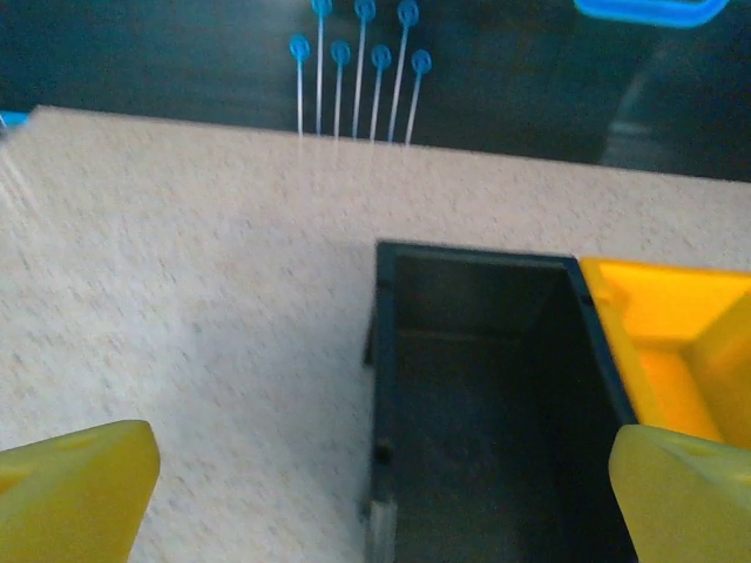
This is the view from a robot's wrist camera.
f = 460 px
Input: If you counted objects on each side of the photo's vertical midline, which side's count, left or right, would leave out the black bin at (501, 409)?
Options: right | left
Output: left
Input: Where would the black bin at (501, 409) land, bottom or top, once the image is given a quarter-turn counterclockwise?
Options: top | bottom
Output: top
